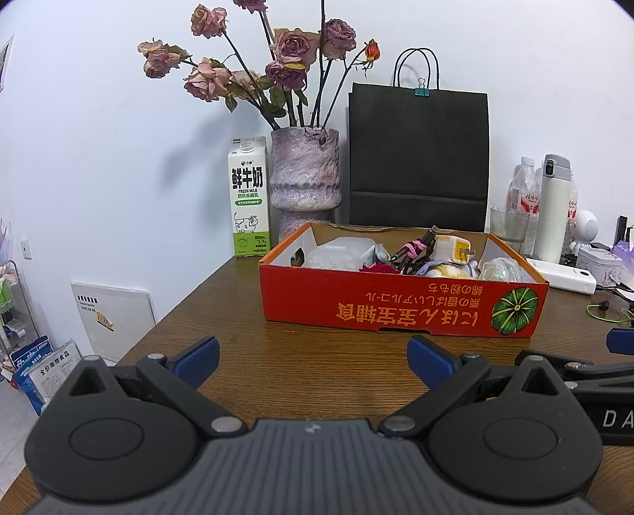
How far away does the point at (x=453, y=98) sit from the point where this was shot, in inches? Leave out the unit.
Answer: 16.6
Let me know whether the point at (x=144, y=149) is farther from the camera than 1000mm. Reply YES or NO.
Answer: NO.
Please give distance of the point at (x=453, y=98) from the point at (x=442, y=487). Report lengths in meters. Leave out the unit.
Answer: 0.557
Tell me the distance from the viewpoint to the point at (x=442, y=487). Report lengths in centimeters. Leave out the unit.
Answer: 3.8
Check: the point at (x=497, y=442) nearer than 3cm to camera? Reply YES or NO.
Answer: NO.
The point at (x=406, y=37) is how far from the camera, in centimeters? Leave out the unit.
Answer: 47.6
